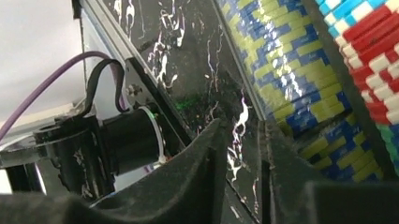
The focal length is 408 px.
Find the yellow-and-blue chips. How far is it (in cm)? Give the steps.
Location: (276, 38)
Edge pixels: (237, 48), (308, 16)
Size in pixels = sqrt((308 - 237)^2 + (48 - 16)^2) = 78 px
Actual size: about 3.0 cm
Distance from the camera = focal length * actual size / size in pixels = 408 * 3.0 / 78 = 15.7 cm
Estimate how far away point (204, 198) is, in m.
0.092
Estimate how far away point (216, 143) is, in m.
0.118
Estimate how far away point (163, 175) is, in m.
0.092
